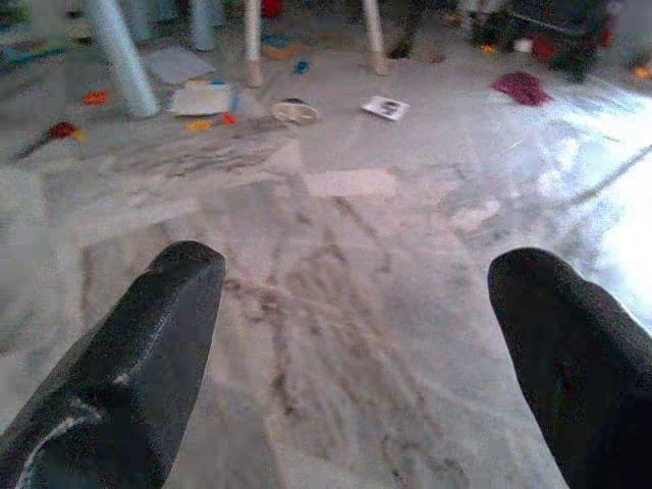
Not the pixel distance, the real one: how far is the spot at pixel (290, 195) from the spot at pixel (328, 405)? Answer: 57 centimetres
Is the separation between the spot at pixel (167, 211) and the camera under 200 centimetres? Return a boolean. Answer: true
Please determine whether the spot at pixel (290, 195) is closer to the camera than the spot at pixel (172, 284). Return a boolean. Answer: false
